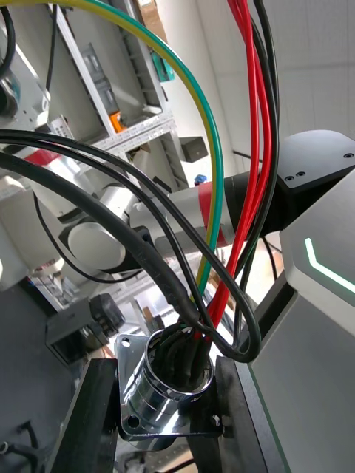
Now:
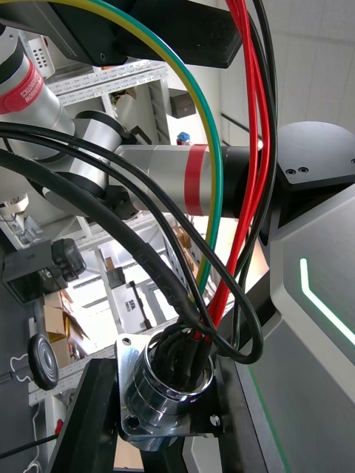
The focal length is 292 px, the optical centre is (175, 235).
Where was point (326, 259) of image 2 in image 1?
[327, 233]
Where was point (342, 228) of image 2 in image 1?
[337, 205]
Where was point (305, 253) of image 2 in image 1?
[308, 234]
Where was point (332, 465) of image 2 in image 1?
out of view
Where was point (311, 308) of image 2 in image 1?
[320, 276]
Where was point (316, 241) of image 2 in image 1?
[316, 221]
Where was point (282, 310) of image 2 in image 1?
[298, 287]
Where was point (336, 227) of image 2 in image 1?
[332, 206]
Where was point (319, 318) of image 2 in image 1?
[328, 282]
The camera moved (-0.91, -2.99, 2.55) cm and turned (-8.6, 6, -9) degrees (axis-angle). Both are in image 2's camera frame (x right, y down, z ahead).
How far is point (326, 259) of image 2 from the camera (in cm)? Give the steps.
Same point in image 1: (327, 233)
Lens distortion: small
With the camera's turn undone = (327, 233) rotated by (8.6, -6, 9) degrees = (293, 211)
Parallax in y = 211 - 259 = -48 px
Pixels from centre = 211 - 235 = -24 px
Depth = (focal length · move down - pixels from centre · move ahead) / parallax = (292 · (-2.99) - (-24) · 2.55) / (-48) = (-873.08 - (-61.2)) / (-48) = -811.88 / (-48) = 16.9 cm
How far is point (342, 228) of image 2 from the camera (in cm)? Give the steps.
Same point in image 1: (337, 205)
Lens distortion: small
With the camera's turn undone = (337, 205) rotated by (8.6, -6, 9) degrees = (308, 185)
Parallax in y = 185 - 228 = -43 px
Pixels from centre = 185 - 235 = -50 px
Depth = (focal length · move down - pixels from centre · move ahead) / parallax = (292 · (-2.99) - (-50) · 2.55) / (-43) = (-873.08 - (-127.5)) / (-43) = -745.58 / (-43) = 17.3 cm
